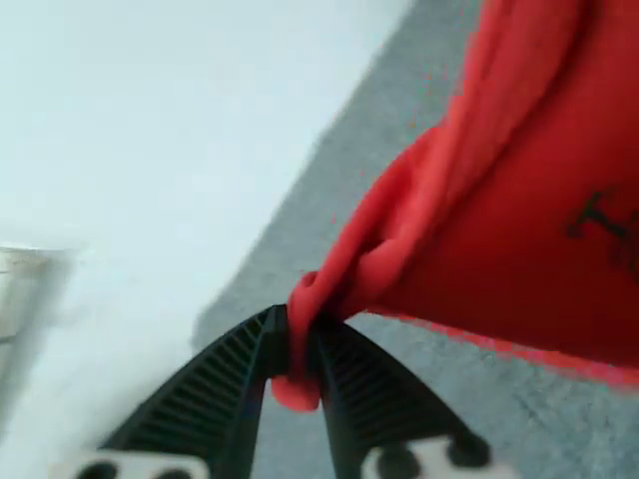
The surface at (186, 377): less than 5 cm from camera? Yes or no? no
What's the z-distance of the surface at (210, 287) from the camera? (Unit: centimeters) Roughly 66.2 cm from the viewpoint.
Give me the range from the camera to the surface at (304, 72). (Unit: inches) It's roughly 20.8 in from the lens.
